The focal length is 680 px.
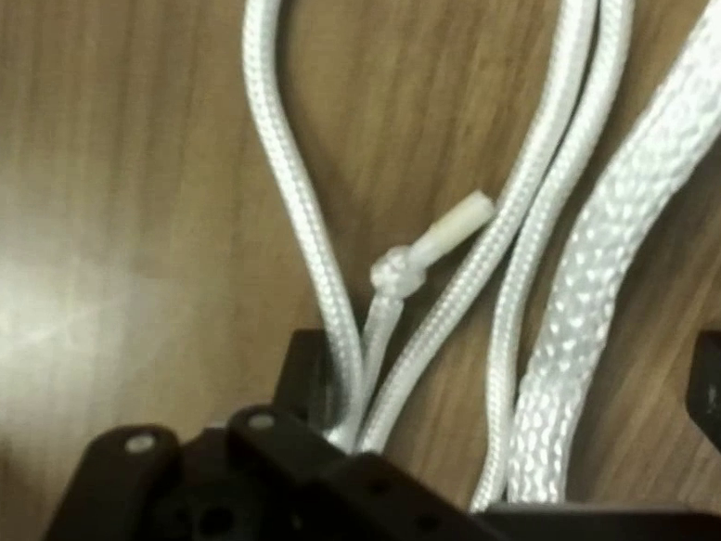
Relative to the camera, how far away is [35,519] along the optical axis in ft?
0.62

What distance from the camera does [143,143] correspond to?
0.15m

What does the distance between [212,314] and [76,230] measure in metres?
0.04

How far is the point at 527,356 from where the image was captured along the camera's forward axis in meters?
0.16

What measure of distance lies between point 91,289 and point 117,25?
0.06 m

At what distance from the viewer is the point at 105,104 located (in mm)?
150

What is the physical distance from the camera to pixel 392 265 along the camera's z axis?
0.502 feet

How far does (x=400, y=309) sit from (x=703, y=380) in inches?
2.76

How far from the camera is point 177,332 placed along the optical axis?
0.17 meters

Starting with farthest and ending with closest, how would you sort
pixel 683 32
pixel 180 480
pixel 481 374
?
pixel 481 374 → pixel 683 32 → pixel 180 480

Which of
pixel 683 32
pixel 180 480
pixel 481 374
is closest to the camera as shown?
pixel 180 480

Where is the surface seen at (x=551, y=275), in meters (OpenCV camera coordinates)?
(0.044, 0.001, 0.156)

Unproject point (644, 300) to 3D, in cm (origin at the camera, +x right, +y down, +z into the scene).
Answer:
(6.7, 0.7, 15.8)

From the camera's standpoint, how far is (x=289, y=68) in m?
0.14

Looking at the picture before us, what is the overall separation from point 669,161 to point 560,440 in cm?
6.7

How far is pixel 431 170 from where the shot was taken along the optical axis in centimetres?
14.9

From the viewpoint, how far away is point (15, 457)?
18.3 cm

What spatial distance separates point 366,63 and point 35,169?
0.08 metres

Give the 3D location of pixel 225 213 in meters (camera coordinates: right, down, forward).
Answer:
(-0.031, -0.013, 0.156)

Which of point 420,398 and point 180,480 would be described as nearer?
point 180,480

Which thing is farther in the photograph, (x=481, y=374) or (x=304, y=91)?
(x=481, y=374)

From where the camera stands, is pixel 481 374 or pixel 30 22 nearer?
pixel 30 22
